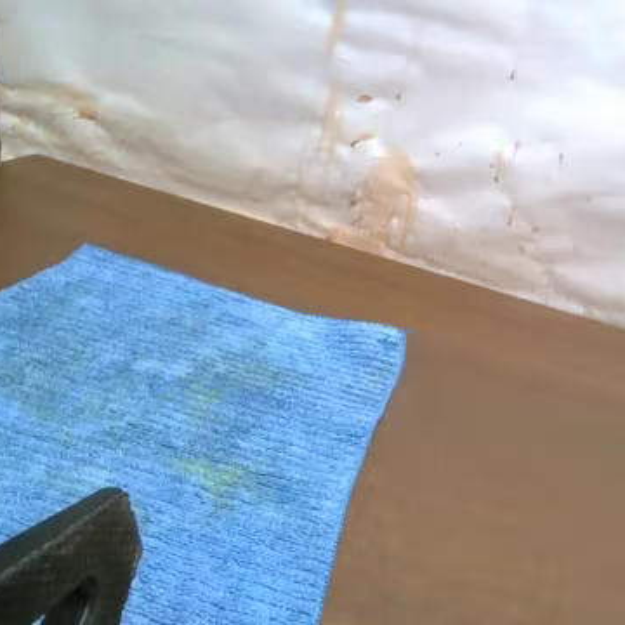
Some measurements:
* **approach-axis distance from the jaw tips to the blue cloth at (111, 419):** 18 centimeters.
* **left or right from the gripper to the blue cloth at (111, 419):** Left.
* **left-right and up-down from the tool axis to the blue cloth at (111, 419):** Left: 18 centimeters, down: 13 centimeters.
